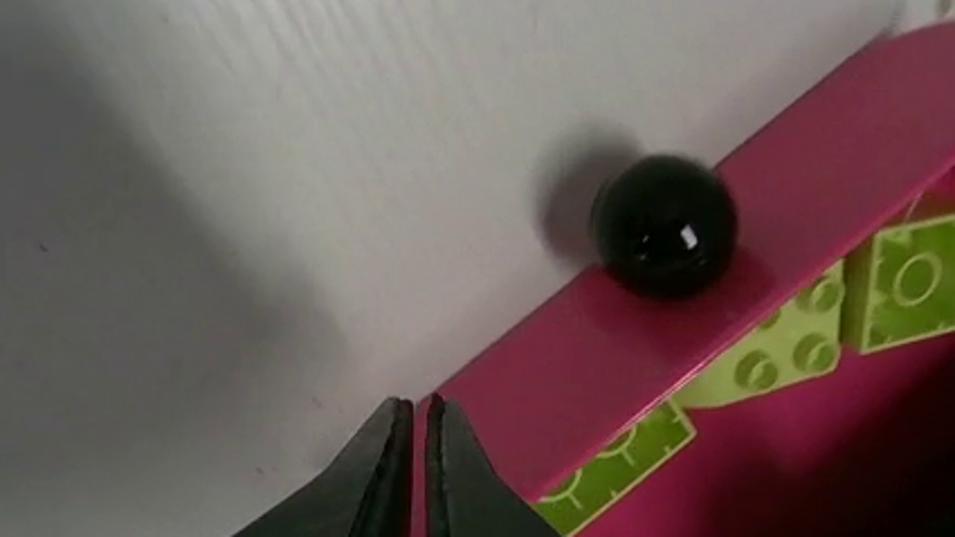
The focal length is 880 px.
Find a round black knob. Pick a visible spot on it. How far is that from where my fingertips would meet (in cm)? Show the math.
Where the fingertips would meet: at (419, 417), depth ≈ 14.9 cm
Round black knob: at (666, 223), depth ≈ 17.5 cm
Ahead = object depth - fingertip depth = 17.5 - 14.9 = 2.6 cm
Right of the fingertips ≈ 4.8 cm
Down from the fingertips ≈ -3.5 cm
Distance = sqrt(ahead^2 + right^2 + down^2) = sqrt(2.6^2 + 4.8^2 + (-3.5)^2) = 6.5 cm
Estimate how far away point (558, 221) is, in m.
0.202
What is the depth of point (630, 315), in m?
0.191
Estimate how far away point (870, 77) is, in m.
0.203
